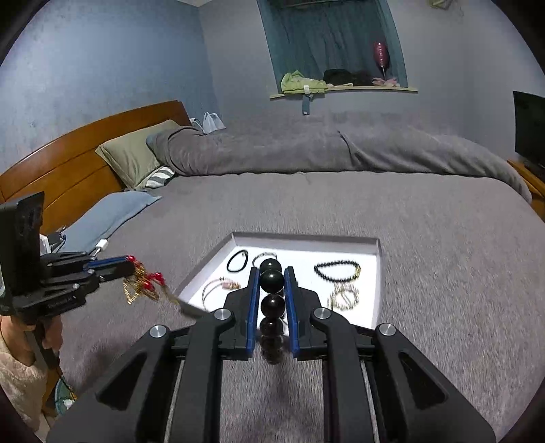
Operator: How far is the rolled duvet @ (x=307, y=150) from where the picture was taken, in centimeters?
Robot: about 75 cm
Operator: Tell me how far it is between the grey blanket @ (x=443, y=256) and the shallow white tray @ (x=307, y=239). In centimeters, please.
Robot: about 26 cm
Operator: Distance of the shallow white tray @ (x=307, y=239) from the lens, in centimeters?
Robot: about 37 cm
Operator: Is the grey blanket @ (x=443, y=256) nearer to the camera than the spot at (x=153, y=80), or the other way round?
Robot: the grey blanket @ (x=443, y=256)
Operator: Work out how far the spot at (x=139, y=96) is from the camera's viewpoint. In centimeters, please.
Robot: about 124 cm
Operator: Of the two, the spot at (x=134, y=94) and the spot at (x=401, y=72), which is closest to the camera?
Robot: the spot at (x=134, y=94)
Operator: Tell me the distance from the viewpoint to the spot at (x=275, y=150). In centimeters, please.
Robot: about 81 cm
